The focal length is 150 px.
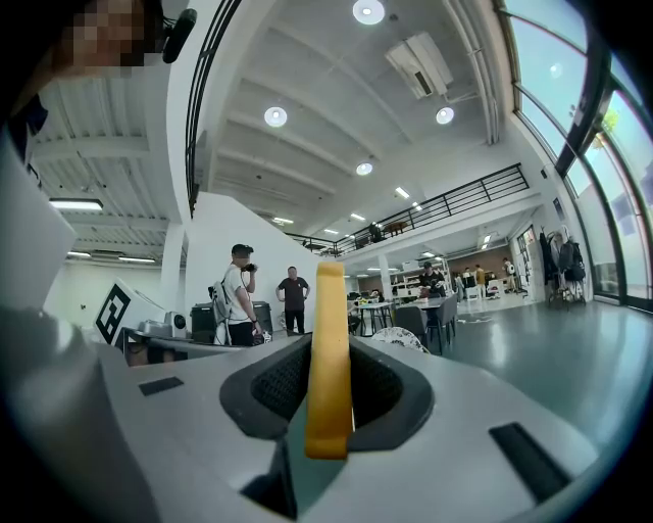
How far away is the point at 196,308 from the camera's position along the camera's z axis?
5.624ft

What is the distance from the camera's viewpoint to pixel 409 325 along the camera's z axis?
5.930ft

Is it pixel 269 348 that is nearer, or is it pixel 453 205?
pixel 269 348

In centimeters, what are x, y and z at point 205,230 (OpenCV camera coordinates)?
(-252.9, -60.7, 266.3)

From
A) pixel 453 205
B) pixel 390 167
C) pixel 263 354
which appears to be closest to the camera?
pixel 263 354

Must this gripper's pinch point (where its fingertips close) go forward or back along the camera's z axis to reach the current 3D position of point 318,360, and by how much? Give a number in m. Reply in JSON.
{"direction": "back", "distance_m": 0.024}

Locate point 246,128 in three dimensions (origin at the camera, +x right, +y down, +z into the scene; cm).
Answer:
(-223.3, -359.9, 315.0)

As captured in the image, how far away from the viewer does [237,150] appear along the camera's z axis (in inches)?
145.38

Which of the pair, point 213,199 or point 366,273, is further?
point 366,273

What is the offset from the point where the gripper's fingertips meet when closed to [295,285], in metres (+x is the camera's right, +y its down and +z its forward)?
(-0.659, 0.473, 2.967)

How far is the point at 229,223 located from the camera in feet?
9.923

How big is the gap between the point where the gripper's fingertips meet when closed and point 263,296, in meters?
3.228

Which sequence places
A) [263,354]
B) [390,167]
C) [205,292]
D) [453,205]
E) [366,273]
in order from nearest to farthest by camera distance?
1. [263,354]
2. [205,292]
3. [453,205]
4. [390,167]
5. [366,273]

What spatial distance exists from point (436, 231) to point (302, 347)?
4997 millimetres

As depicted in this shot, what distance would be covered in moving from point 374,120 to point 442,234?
374.3 cm

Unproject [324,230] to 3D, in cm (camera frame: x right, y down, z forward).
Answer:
(-14.3, -136.7, 706.5)

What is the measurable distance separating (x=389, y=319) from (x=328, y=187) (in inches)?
207.66

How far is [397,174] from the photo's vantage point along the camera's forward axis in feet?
14.825

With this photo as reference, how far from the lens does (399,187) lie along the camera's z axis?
4731 millimetres

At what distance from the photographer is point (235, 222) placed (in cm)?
313.1

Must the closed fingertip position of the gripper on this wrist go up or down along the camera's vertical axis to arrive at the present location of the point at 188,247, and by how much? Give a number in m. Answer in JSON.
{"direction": "up", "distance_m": 0.287}

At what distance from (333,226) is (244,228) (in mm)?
4429

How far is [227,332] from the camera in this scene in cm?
115.0

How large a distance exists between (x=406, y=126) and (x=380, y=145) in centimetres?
106.6

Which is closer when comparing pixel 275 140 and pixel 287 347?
pixel 287 347

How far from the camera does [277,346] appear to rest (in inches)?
3.24

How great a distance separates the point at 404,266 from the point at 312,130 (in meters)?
5.027
